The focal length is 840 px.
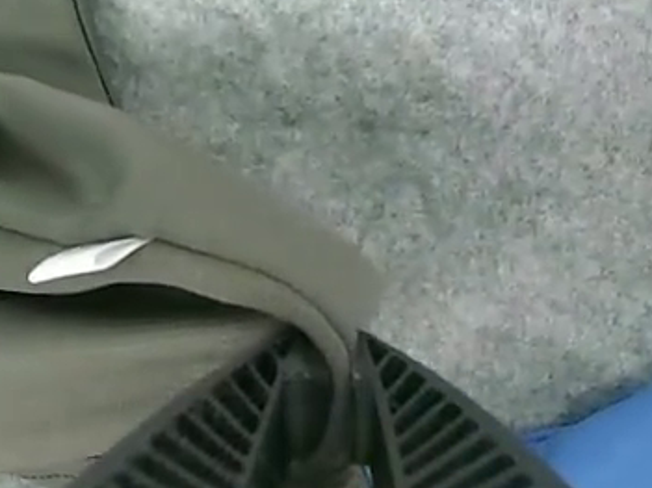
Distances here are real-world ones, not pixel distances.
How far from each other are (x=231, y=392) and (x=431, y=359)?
0.170 m

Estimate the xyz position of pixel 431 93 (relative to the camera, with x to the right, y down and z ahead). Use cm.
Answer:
(3.4, -4.8, 26.6)

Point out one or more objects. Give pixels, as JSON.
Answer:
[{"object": "white label", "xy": [90, 258]}]

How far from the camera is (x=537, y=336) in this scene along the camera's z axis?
28.6 centimetres

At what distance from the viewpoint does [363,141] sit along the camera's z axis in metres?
0.265

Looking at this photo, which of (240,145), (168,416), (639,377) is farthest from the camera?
(639,377)

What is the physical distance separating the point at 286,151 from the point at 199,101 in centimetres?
3.0

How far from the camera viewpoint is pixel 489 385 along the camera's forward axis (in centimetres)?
28.5

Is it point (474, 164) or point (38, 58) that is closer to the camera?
point (38, 58)

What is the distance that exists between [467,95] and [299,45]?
5.7cm

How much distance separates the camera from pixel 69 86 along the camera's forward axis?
226 mm

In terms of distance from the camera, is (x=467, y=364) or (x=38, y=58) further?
(x=467, y=364)

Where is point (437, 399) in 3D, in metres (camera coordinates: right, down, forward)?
(0.015, 0.022, 0.115)

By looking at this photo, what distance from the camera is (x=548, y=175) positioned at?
0.278m

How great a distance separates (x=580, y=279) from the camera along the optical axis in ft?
0.937

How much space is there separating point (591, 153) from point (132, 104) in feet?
0.493

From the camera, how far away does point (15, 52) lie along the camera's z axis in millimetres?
220

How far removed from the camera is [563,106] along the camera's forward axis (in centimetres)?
27.5
